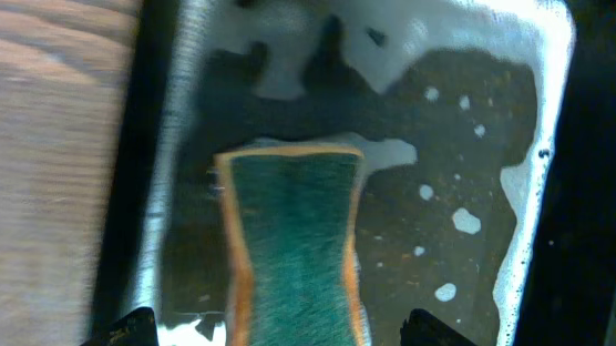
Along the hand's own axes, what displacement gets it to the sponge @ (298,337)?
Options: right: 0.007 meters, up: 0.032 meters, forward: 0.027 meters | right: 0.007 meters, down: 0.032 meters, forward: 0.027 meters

right: 0.007 meters, down: 0.032 meters, forward: 0.027 meters

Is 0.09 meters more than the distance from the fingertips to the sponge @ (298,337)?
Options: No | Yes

Yes

